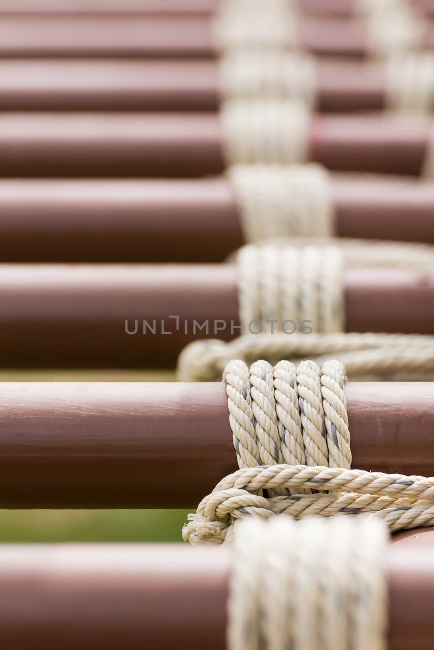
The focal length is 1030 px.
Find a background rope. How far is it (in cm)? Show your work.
Pixel: (291, 287)
Edge pixels: (237, 277), (343, 296)
Span in pixels = √((343 − 237)² + (296 − 277)²) = 108 px
Actual span ≈ 5.2 cm
Depth = focal length × actual span ÷ span in pixels = 1030 × 5.2 ÷ 108 = 49.6 cm
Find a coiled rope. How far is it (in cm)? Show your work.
Pixel: (269, 75)
Edge pixels: (220, 71), (315, 79)
Span in pixels = √((315 − 220)² + (79 − 71)²) = 95 px
Actual span ≈ 6.2 cm
Depth = focal length × actual span ÷ span in pixels = 1030 × 6.2 ÷ 95 = 67.2 cm
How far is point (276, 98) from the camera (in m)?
0.65
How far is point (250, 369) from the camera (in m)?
0.46
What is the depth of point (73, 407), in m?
0.45
